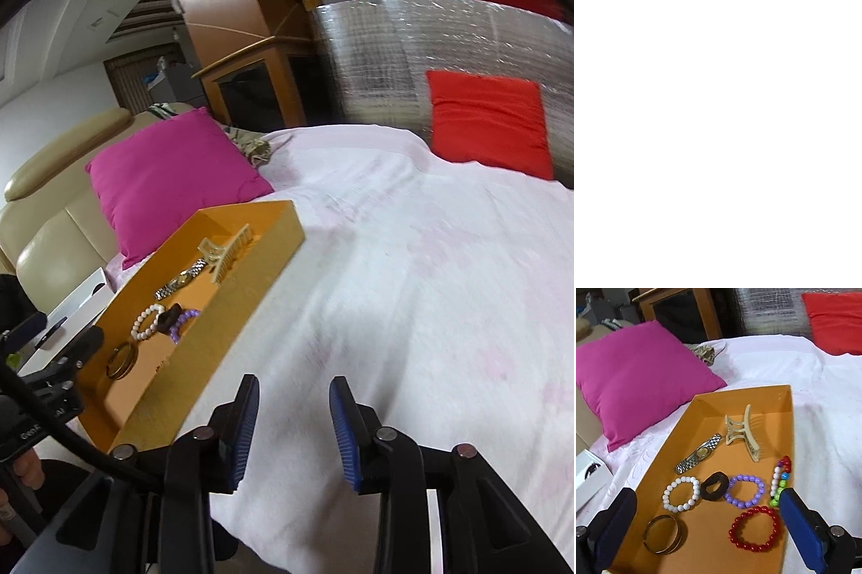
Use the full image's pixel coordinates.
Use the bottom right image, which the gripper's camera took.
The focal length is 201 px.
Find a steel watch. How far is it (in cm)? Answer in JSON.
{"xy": [698, 453], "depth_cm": 34.9}
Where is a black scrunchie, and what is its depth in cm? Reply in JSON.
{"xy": [714, 486], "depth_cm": 29.3}
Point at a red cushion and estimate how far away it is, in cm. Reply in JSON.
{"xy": [847, 323], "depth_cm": 63.8}
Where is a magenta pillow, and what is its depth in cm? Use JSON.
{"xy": [638, 378], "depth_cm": 48.3}
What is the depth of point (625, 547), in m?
0.227
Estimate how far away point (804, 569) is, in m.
0.166
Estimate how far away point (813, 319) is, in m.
0.748
